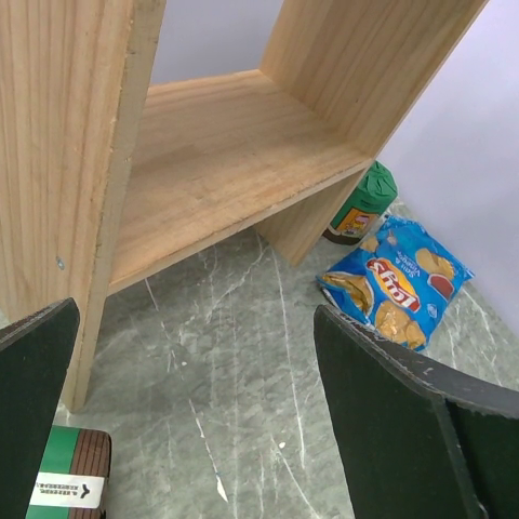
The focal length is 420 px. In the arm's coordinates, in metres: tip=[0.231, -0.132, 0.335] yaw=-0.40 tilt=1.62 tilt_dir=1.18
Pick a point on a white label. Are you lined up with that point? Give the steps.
White label: at (68, 491)
Spot straight below the gripper: (109, 481)
Gap right in the picture ~ -0.027 m
Gap up in the picture ~ -0.010 m
Picture right, in the arm's axes = (cos(yaw), sin(yaw)) = (cos(-0.40), sin(-0.40)) = (0.921, -0.389)
Picture up, in the arm's axes = (-sin(yaw), cos(yaw)) = (0.389, 0.921)
Move = gap right * picture right + gap up * picture up = -0.027 * (0.921, -0.389) + (-0.010) * (0.389, 0.921) = (-0.029, 0.001) m
Goal = tip + move = (0.231, -0.132) + (-0.029, 0.001) = (0.202, -0.131) m
Distance to move = sqrt((-0.029)**2 + 0.001**2) = 0.029 m
Lined up (within 0.02 m)? 0.029 >= 0.02, so no
